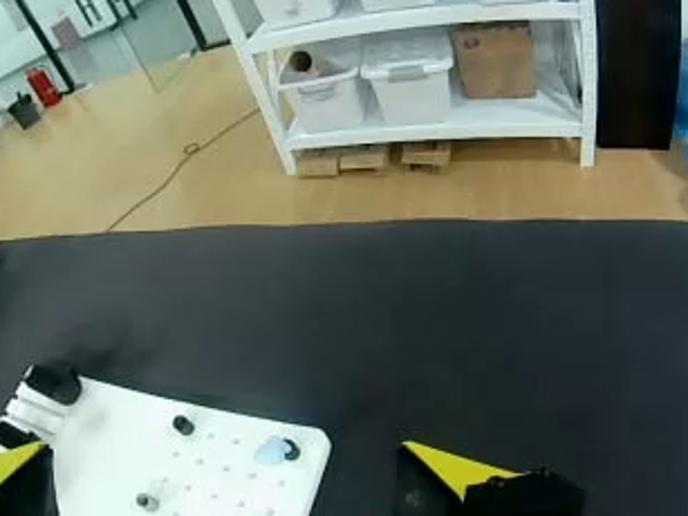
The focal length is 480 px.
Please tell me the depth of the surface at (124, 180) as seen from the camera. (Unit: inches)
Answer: ~86.0in.
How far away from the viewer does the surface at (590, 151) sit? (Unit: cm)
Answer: ~146.4cm.
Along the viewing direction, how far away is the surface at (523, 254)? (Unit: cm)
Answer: ~35.0cm.
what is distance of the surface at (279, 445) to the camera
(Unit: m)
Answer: ~0.277m.
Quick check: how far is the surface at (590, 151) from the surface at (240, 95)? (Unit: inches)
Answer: ~72.8in.
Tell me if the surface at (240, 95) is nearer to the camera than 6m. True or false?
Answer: True.
